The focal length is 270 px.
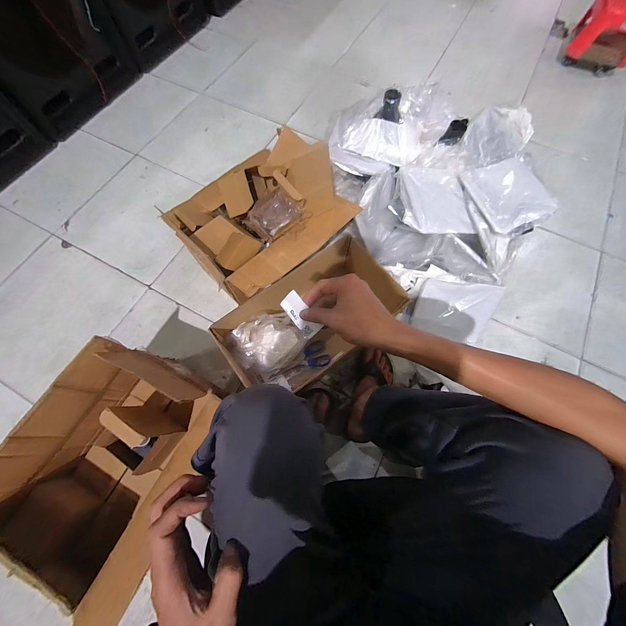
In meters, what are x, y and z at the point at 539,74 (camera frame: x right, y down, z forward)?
(0.958, -1.010, 1.130)

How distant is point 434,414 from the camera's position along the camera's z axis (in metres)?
0.356

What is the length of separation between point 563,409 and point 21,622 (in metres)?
1.002

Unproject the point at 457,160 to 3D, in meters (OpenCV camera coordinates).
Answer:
(0.385, -0.406, 0.710)

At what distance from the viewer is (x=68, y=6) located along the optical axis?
85.9 centimetres

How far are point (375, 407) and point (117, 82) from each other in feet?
4.843

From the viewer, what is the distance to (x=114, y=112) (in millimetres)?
1017

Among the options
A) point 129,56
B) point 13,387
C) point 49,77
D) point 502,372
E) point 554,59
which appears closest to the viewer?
point 502,372

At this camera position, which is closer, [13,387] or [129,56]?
[13,387]

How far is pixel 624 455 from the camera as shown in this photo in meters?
0.215

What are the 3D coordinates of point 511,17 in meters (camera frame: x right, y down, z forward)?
(0.933, -1.387, 1.252)

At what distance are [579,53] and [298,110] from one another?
1.146m

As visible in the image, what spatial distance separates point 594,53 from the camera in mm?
1052

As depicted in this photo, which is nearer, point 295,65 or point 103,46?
point 103,46

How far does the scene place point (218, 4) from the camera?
1222 mm

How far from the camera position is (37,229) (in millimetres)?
838

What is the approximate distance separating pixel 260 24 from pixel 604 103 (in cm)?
148.7

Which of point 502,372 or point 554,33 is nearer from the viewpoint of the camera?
point 502,372

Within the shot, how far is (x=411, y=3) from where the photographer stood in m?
1.298

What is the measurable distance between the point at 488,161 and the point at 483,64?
2.835ft

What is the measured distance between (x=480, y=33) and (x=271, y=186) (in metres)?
1.366

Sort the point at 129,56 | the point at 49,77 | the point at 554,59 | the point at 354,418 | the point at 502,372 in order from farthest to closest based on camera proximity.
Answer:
the point at 554,59 > the point at 129,56 > the point at 49,77 > the point at 354,418 > the point at 502,372

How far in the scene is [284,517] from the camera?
0.719 feet
